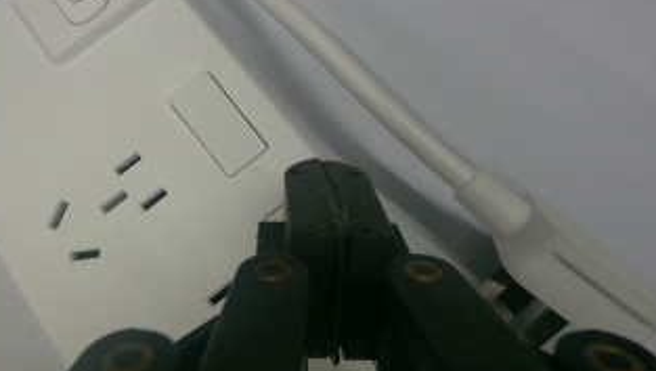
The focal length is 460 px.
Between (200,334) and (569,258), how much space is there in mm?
81

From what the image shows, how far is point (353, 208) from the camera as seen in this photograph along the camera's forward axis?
0.276ft

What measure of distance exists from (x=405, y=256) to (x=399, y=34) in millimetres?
99

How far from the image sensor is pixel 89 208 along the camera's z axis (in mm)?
115

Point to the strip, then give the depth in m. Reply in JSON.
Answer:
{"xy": [36, 131], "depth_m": 0.119}

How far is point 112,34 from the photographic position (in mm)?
124

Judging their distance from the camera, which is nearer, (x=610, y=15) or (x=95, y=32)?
(x=95, y=32)

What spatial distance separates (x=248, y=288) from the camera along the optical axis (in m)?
0.068

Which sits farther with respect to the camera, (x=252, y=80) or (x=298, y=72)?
(x=298, y=72)

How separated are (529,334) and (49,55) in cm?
15.3

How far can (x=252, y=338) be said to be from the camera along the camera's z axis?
0.059m

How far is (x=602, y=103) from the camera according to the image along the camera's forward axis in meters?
0.151

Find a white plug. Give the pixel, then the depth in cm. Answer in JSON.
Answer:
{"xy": [573, 271], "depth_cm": 10.5}

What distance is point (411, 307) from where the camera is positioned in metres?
0.066

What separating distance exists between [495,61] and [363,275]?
0.344 ft

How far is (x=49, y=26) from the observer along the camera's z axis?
0.123 meters

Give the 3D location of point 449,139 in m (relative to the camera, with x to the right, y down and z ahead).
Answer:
(0.038, -0.015, 0.147)

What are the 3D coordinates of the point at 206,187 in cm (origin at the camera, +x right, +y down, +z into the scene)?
(-3.2, 0.1, 11.7)
